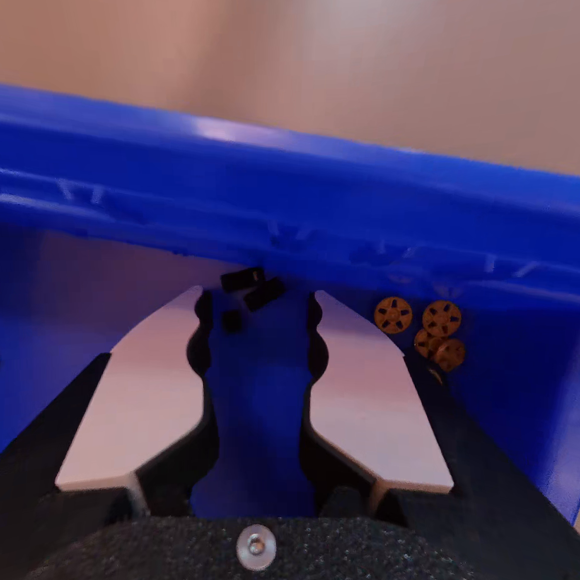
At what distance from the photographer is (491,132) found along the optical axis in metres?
0.151

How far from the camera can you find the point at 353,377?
85mm

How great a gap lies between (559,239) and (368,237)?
3.3 centimetres

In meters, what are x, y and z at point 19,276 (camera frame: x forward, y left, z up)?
(0.146, 0.127, 0.006)

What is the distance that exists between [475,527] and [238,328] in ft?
0.358

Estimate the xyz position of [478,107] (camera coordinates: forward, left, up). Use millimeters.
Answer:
(151, -76, 73)

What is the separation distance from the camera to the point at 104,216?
9.6 cm

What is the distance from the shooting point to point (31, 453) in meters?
0.058

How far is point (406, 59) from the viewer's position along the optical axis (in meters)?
0.150

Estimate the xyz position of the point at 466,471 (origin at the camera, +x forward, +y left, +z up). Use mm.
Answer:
(64, -33, -35)

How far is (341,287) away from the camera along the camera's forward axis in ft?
0.489

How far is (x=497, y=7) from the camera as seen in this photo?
150 millimetres

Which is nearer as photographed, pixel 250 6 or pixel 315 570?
pixel 315 570

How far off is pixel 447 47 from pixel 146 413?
0.176 meters

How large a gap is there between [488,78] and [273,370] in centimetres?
15.0

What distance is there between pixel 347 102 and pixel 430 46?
0.125 ft

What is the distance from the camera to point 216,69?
148 millimetres

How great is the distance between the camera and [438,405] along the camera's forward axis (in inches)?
3.12

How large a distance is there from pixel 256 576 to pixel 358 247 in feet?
0.225
